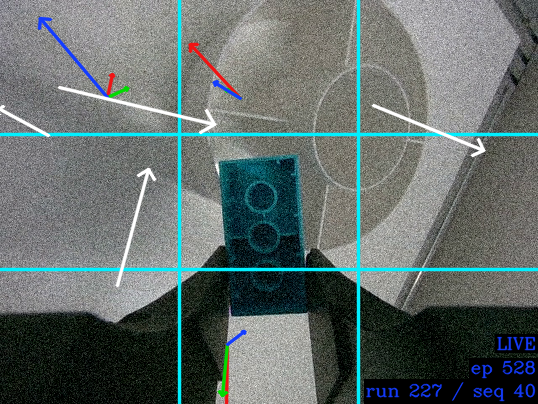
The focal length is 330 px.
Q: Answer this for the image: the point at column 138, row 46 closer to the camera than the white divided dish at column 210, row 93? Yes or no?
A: no
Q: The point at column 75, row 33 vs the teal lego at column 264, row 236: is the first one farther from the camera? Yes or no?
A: yes
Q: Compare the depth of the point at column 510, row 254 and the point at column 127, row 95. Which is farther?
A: the point at column 510, row 254
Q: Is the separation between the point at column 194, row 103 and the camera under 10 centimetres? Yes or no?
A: no
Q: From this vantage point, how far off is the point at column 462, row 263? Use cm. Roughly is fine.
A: 44 centimetres
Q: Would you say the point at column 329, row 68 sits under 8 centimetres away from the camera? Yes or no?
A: no
